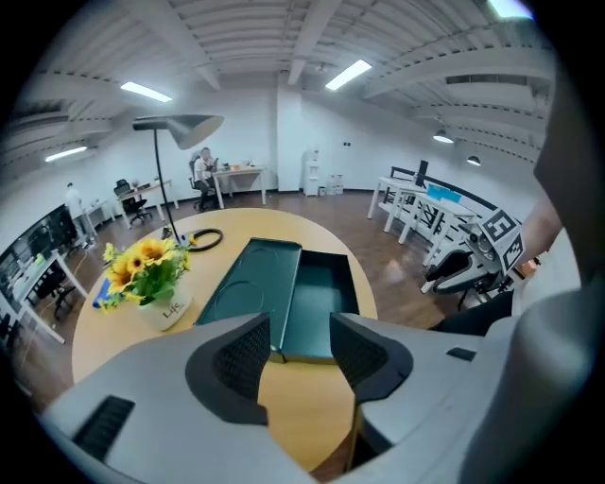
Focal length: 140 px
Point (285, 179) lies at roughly 12.8 feet from the camera.
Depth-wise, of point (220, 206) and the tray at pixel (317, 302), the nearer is the tray at pixel (317, 302).
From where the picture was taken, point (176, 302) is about 0.7 feet away.
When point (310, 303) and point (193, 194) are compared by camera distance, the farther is point (193, 194).
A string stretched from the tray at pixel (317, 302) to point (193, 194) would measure 14.6 feet.
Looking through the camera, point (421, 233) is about 7.7 feet away.
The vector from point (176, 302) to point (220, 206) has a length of 10.7 feet.
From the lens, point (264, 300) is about 0.8 feet away.
